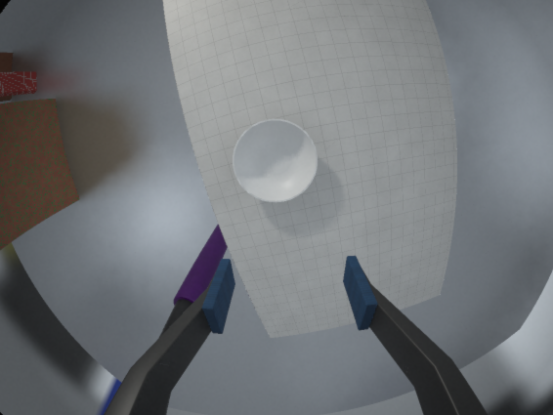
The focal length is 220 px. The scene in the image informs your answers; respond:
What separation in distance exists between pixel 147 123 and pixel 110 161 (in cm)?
39.8

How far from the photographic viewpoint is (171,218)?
127.0 centimetres

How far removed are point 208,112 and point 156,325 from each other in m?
2.154

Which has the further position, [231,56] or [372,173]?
[372,173]

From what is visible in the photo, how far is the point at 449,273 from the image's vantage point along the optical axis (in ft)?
4.520

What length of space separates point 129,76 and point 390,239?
1.538 m

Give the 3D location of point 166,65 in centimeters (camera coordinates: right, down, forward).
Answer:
(-62.5, -79.1, 93.9)

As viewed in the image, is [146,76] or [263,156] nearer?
[263,156]

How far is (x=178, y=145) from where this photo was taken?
1.106 m

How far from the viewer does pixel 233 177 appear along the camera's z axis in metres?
0.438

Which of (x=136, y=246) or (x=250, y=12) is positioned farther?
(x=136, y=246)

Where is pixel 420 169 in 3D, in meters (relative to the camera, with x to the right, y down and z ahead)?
(0.322, -0.088, 0.411)

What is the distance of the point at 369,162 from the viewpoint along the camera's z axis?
1.360ft

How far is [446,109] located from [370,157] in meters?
0.233

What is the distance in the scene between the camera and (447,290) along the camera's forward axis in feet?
4.754

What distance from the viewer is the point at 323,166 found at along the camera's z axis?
1.387 feet

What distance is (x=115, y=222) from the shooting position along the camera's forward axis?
130.4cm
